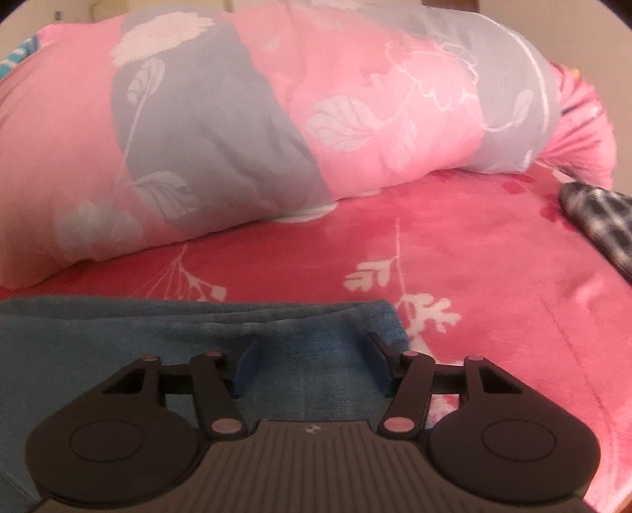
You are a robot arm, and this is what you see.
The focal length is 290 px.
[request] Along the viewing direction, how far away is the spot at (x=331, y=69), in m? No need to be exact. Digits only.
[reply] 0.22
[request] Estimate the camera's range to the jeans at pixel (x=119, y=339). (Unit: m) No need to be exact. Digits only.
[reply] 0.16
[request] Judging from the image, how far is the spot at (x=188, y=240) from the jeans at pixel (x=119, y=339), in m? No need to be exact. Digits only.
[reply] 0.15
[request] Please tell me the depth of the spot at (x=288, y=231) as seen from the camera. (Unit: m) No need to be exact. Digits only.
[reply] 0.29
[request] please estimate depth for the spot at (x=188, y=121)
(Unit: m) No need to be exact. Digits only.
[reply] 0.20
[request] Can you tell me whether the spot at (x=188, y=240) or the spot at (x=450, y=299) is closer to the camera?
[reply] spot at (x=450, y=299)
